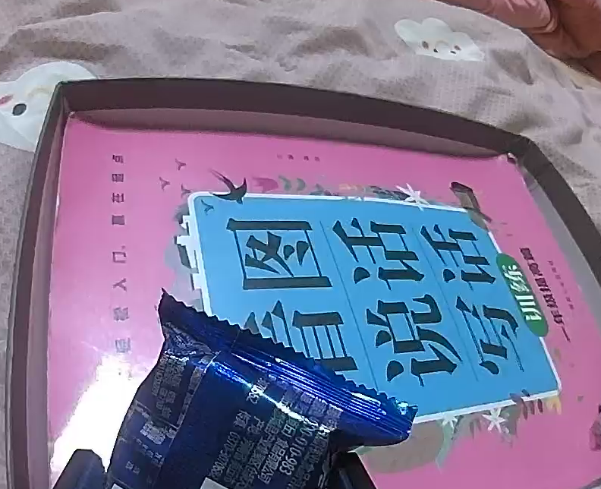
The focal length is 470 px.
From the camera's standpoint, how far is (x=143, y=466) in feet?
0.31

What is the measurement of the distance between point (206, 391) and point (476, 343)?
14.2 centimetres

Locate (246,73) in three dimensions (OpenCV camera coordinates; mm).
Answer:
(-30, -107, 276)

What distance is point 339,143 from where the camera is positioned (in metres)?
0.26

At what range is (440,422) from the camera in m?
0.17

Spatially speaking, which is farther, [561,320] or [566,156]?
[566,156]

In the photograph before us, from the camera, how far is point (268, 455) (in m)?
0.09

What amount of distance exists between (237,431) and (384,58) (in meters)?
0.33

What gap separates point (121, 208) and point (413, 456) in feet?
0.49

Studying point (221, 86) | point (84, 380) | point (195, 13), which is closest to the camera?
point (84, 380)

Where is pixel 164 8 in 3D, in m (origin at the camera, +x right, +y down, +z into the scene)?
(-0.093, -0.183, 0.314)

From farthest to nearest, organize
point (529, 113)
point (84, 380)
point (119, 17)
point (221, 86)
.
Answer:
point (529, 113) > point (119, 17) > point (221, 86) > point (84, 380)

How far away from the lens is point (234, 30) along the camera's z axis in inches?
12.29

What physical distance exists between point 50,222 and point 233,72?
0.16 metres

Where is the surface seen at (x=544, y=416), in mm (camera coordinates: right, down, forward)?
(115, 71, 184)

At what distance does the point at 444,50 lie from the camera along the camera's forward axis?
0.42m

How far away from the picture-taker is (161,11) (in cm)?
30.9

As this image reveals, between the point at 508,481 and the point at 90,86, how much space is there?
0.822 feet

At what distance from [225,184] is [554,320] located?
18.5 centimetres

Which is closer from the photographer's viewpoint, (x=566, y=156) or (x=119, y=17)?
(x=119, y=17)

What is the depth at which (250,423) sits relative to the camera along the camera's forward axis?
0.311ft

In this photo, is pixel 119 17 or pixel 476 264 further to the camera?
pixel 119 17

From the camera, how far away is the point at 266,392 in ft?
0.32
